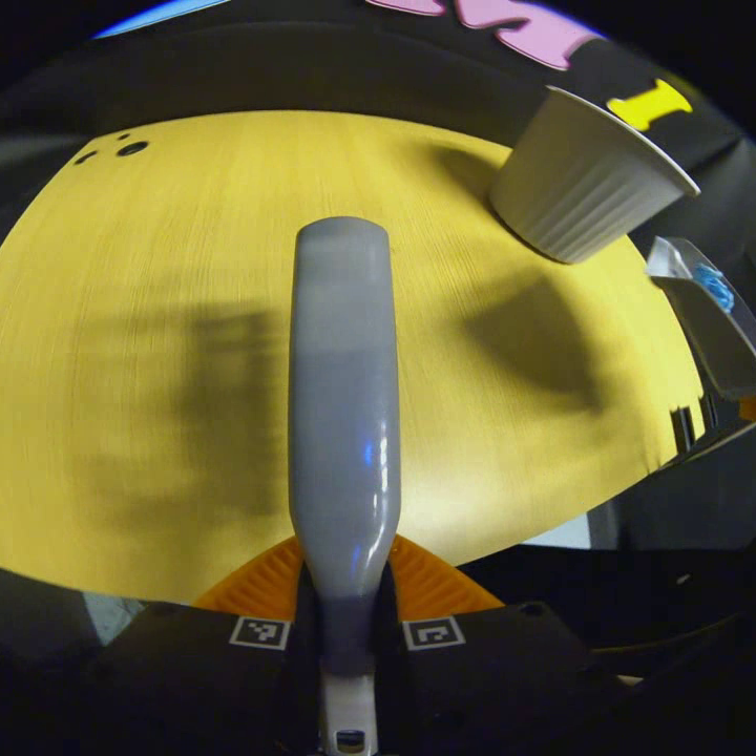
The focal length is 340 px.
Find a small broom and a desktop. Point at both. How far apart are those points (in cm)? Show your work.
Small broom: at (343, 399), depth ≈ 10.5 cm
Desktop: at (118, 368), depth ≈ 21.5 cm
Difference in the image plane ≈ 17.6 cm
Depth difference = 21.5 - 10.5 = 11.0 cm
Distance = √(difference in the image plane² + depth difference²) = √(17.6² + 11.0²) = 20.8 cm
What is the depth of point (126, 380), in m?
0.21
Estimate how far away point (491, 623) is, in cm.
6.0
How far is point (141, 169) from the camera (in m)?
0.28
